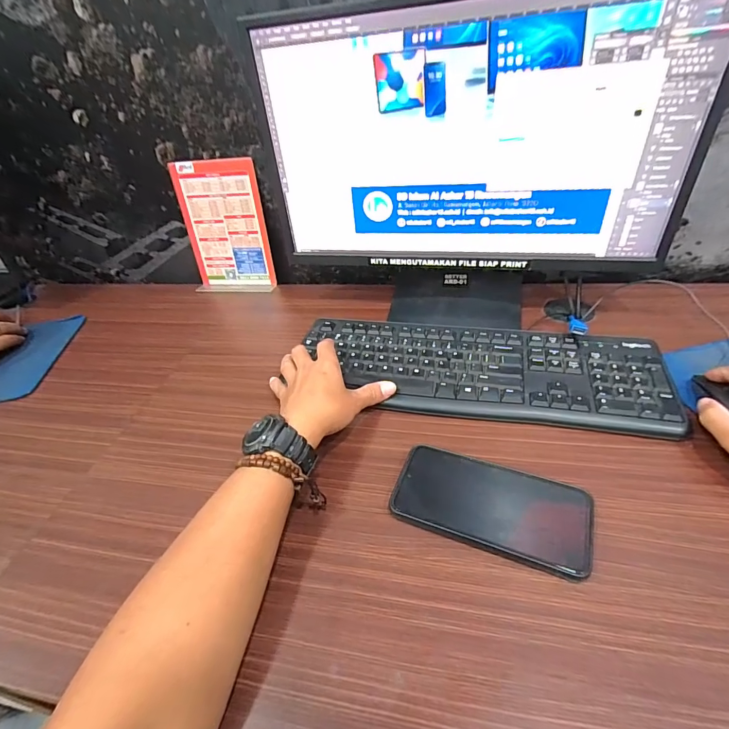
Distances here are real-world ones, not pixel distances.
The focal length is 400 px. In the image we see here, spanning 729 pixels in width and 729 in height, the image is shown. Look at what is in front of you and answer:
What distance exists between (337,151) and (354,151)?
22 millimetres

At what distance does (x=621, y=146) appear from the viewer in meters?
0.43

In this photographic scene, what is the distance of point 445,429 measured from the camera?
1.414ft

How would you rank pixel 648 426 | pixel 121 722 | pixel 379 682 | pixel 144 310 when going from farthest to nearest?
pixel 144 310 → pixel 648 426 → pixel 379 682 → pixel 121 722

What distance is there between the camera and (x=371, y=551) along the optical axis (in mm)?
337

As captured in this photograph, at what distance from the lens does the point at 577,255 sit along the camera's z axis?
51.0cm

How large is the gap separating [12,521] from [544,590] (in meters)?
0.49

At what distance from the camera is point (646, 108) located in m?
0.41

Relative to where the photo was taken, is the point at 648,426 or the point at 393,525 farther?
the point at 648,426

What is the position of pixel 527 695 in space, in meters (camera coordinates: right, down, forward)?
(0.105, 0.212, 0.255)

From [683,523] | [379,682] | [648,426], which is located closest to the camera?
[379,682]

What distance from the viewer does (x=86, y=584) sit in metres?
0.35

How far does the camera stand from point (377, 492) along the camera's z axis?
15.07 inches

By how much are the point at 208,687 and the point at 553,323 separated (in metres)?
0.54

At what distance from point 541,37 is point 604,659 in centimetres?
53.7

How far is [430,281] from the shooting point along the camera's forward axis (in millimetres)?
647

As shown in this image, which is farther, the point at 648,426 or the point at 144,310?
the point at 144,310

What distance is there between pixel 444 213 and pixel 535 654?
0.47m

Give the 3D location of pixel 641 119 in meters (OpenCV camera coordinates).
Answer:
(0.288, -0.254, 0.413)

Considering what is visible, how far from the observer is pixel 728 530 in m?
0.32

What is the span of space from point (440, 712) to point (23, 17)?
0.96m

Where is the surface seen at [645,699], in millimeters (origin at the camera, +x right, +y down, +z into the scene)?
(175, 209, 248)
